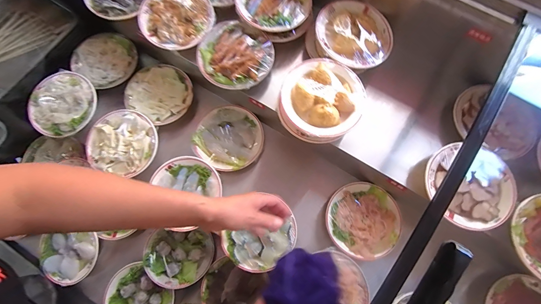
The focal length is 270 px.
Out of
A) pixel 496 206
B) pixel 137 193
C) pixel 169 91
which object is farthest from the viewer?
pixel 169 91

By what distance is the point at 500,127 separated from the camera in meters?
0.536

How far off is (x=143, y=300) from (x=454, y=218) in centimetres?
65.8

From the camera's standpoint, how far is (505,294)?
1.740 feet

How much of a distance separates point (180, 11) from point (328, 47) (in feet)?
1.032

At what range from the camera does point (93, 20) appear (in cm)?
67.0

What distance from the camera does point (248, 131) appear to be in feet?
2.027

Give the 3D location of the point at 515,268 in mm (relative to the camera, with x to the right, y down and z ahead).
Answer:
(517, 246, 575)

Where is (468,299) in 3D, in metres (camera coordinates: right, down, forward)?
(0.419, 0.313, 0.579)

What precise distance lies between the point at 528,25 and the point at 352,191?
0.390 m

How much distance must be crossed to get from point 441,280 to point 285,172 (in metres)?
0.491

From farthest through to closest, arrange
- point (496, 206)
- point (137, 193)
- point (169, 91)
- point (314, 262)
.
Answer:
point (169, 91), point (496, 206), point (314, 262), point (137, 193)

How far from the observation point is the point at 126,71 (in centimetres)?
64.8

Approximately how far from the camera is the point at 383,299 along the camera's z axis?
367 mm

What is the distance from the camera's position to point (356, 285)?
52.9 centimetres

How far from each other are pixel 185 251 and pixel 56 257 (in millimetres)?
307

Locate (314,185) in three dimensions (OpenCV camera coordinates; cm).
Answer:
(12.8, 9.9, 79.5)

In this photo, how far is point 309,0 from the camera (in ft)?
1.838

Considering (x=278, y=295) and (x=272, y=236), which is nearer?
(x=278, y=295)

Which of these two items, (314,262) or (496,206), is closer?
(314,262)

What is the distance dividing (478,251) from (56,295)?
98.9 cm

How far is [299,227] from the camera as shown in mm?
793

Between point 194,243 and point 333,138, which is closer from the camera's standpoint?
point 333,138
